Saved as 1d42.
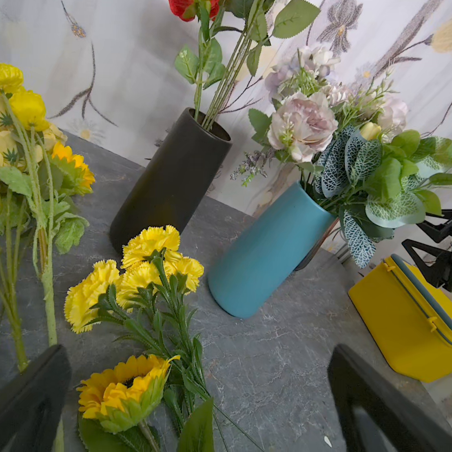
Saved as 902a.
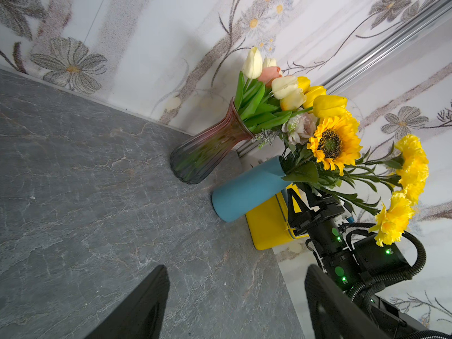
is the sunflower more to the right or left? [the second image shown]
right
